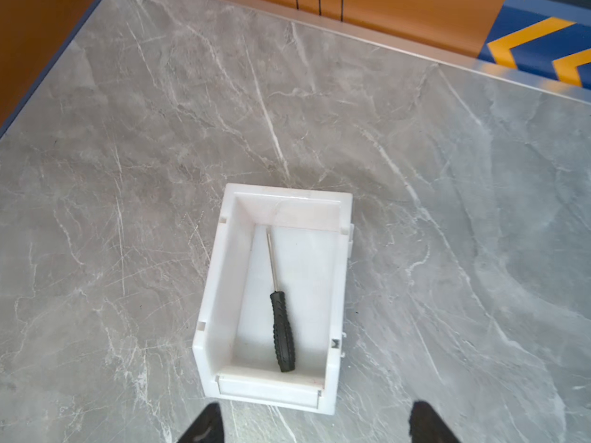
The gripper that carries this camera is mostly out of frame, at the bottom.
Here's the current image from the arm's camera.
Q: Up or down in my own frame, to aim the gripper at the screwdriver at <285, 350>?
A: down
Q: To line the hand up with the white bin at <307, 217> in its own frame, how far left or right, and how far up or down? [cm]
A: left 1.6 cm / down 3.8 cm
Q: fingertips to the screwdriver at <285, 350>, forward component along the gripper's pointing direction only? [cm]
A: 17.8 cm
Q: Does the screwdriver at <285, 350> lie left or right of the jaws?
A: left
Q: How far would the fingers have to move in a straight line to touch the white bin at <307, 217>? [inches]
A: 9.7 in
